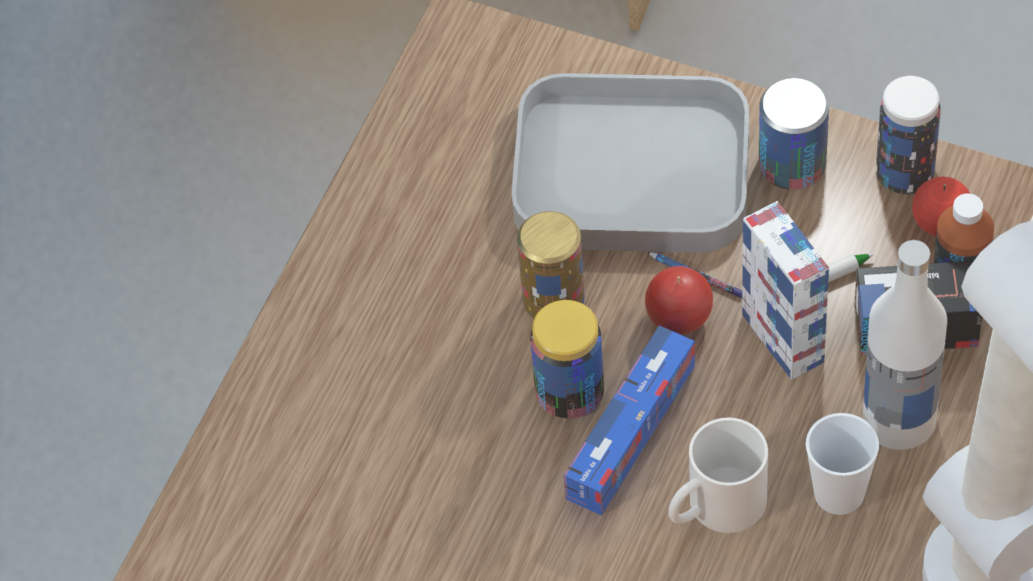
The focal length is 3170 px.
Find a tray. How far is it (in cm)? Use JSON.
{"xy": [635, 159], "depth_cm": 346.7}
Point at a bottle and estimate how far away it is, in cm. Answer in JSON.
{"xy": [905, 355], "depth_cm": 310.0}
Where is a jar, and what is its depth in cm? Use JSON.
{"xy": [908, 134], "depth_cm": 333.0}
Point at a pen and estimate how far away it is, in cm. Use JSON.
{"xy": [708, 277], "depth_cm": 336.9}
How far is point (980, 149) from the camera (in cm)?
445.6
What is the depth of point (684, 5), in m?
4.629
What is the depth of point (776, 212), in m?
3.204
